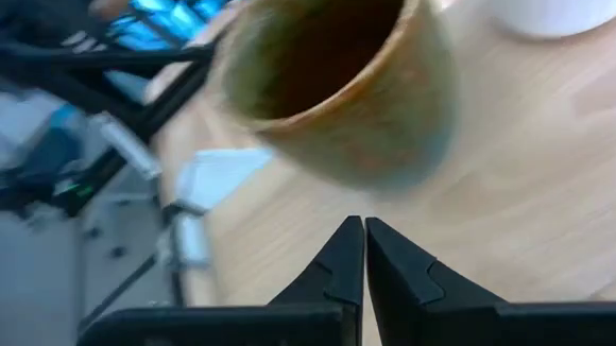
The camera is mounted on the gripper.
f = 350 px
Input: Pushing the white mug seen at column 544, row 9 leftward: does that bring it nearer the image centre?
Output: yes
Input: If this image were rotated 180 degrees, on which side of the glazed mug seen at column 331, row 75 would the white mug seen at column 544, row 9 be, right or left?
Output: left
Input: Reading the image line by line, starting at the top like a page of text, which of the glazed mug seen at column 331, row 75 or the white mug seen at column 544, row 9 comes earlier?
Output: the white mug
